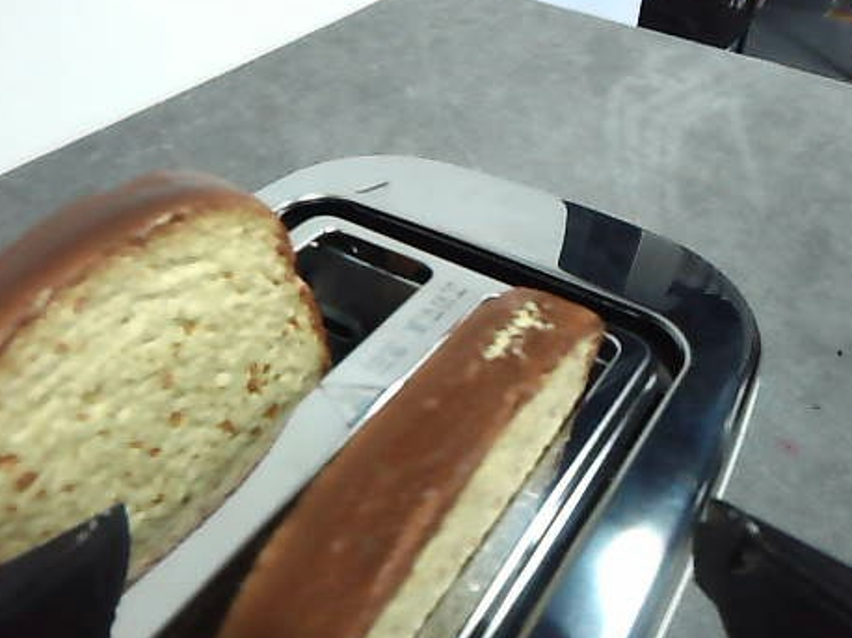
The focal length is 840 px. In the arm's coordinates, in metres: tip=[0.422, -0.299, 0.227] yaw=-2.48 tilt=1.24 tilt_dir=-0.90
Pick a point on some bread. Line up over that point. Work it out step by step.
Bread: pixel (106, 415)
Where the gripper would land: (416, 531)
Gap right in the picture ≈ -0.061 m
Gap up in the picture ≈ 0.035 m
Picture right, in the arm's axes = (cos(yaw), sin(yaw)) = (cos(-2.48), sin(-2.48)) = (-0.789, -0.614)
Picture up, in the arm's axes = (-sin(yaw), cos(yaw)) = (0.614, -0.789)
Move = gap right × picture right + gap up × picture up = -0.061 × (-0.789, -0.614) + 0.035 × (0.614, -0.789) = (0.070, 0.010) m
New position = tip + move = (0.422, -0.299) + (0.070, 0.010) = (0.492, -0.289) m
Distance to move = √(0.070² + 0.010²) = 0.071 m
Lined up before the move (within 0.02 m)? 0.071 ≥ 0.02, so no
